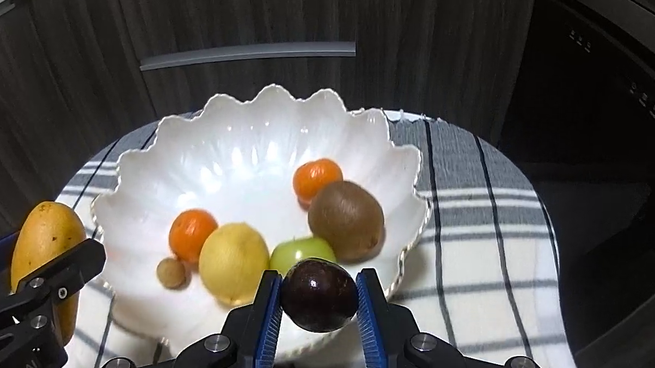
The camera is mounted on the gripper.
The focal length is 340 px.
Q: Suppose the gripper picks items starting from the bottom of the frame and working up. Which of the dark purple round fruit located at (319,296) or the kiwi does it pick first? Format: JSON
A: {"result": "the dark purple round fruit"}
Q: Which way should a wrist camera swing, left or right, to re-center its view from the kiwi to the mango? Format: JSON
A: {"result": "left"}
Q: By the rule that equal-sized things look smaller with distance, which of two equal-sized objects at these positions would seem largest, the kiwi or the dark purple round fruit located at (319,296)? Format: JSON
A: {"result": "the dark purple round fruit"}
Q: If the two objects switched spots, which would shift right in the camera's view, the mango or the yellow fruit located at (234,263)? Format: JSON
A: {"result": "the mango"}
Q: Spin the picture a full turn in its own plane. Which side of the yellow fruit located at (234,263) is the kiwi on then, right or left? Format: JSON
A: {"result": "right"}
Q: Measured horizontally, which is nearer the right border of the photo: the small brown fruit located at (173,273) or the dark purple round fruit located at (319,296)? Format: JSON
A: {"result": "the dark purple round fruit"}
